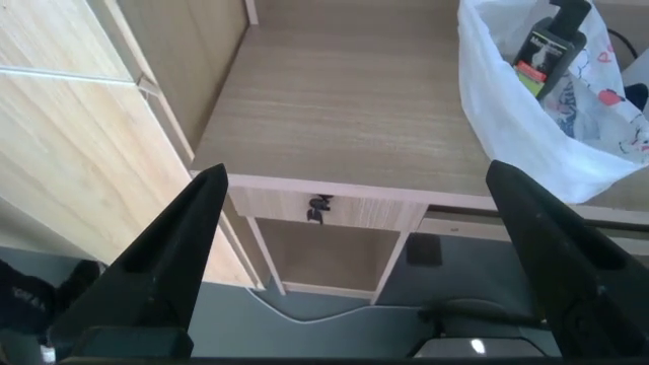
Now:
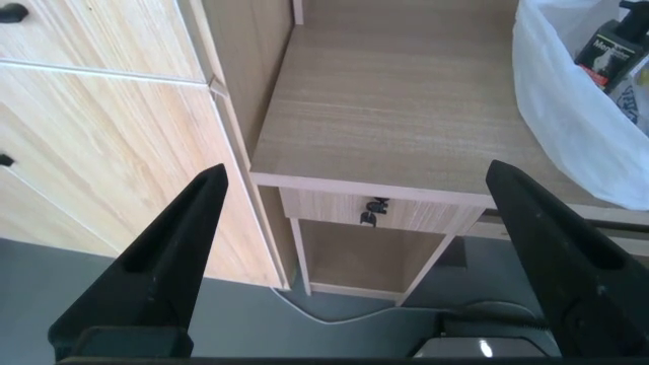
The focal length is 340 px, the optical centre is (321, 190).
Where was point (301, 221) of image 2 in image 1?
[258, 220]
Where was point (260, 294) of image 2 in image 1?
[235, 294]
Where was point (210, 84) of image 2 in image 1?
[138, 83]
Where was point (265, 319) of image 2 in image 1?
[239, 319]
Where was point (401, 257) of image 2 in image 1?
[373, 255]
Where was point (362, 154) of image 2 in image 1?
[303, 151]
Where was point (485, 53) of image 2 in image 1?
[436, 51]
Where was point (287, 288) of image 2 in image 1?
[261, 288]
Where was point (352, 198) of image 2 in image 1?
[296, 195]
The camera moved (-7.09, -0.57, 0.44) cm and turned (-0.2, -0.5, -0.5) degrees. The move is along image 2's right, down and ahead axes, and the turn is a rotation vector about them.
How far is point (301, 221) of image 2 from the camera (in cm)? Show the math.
Match in image 1: (258, 220)
Lens distortion: small
Corrected for the turn = (258, 220) rotated by (0.2, 0.5, 0.5) degrees = (261, 218)
Shift in x = 261 - 301 = -40 px
Pixels from centre = 261 - 321 = -60 px
Depth = (focal length * move right - pixels from centre * move ahead) / shift = (340 * (-7.09) - (-60) * 0.44) / (-40) = (-2410.6 - (-26.4)) / (-40) = -2384.2 / (-40) = 59.6 cm
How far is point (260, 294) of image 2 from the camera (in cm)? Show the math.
Match in image 1: (235, 294)
Lens distortion: small
Corrected for the turn = (235, 294) rotated by (0.2, 0.5, 0.5) degrees = (237, 292)
Shift in x = 237 - 260 = -23 px
Pixels from centre = 237 - 321 = -84 px
Depth = (focal length * move right - pixels from centre * move ahead) / shift = (340 * (-7.09) - (-84) * 0.44) / (-23) = (-2410.6 - (-36.96)) / (-23) = -2373.64 / (-23) = 103.2 cm
